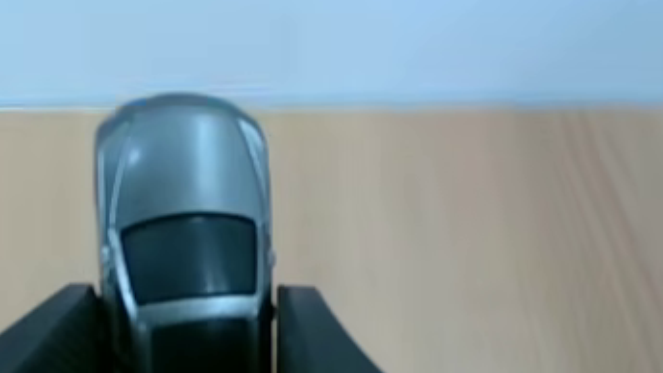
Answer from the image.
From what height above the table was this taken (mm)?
328
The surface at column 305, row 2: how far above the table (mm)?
97
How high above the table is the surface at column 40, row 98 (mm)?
17
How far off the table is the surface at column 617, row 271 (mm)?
0
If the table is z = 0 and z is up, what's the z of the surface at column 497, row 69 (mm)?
42
